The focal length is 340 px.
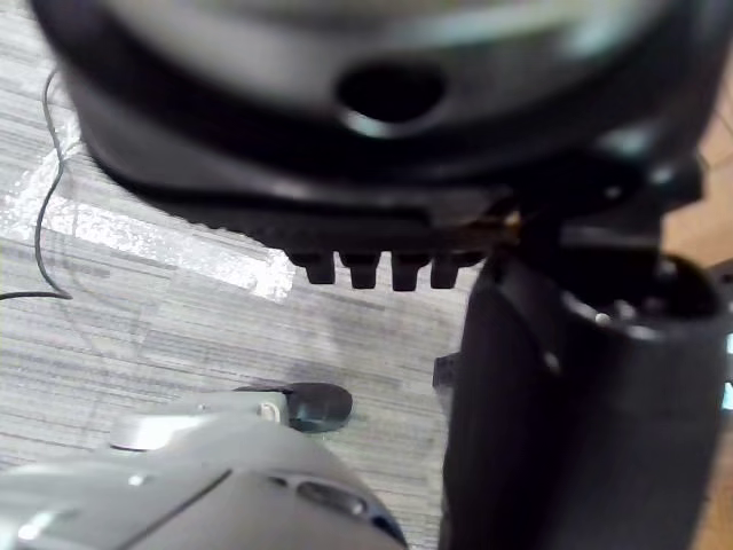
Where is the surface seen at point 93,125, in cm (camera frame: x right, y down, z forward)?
(-5.5, -3.2, 6.4)

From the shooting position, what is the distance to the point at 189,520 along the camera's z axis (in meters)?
0.092

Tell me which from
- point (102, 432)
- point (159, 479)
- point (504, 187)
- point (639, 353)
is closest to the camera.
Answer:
point (639, 353)

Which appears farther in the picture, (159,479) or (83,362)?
(83,362)

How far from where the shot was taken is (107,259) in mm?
520

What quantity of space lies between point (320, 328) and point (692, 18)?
0.560 meters

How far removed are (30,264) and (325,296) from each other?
0.431m

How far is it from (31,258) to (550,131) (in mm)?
694

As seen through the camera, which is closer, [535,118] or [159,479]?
[535,118]

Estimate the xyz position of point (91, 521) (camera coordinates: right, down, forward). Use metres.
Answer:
(-0.070, 0.055, 0.080)

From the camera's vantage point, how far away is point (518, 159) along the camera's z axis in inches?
2.52

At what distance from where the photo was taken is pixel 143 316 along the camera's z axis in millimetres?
518

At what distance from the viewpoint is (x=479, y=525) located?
0.212 feet

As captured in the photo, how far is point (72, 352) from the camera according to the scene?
1.600 ft

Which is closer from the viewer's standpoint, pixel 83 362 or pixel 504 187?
pixel 504 187

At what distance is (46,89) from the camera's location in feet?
1.811

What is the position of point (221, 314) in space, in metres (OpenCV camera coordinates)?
(-0.258, 0.034, 0.546)

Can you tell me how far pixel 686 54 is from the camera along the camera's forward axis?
70 mm

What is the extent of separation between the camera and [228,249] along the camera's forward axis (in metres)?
0.574

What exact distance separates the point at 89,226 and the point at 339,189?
638 millimetres

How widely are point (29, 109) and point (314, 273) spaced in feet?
2.370

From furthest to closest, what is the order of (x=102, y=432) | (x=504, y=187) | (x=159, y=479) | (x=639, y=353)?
(x=102, y=432) > (x=159, y=479) > (x=504, y=187) > (x=639, y=353)

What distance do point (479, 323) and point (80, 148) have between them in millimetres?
742
